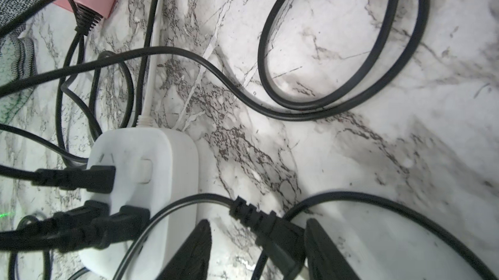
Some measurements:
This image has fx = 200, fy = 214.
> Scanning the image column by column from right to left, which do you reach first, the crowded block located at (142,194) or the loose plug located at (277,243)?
The loose plug
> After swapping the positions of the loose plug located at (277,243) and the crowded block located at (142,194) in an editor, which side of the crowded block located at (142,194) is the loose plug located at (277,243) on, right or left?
Left
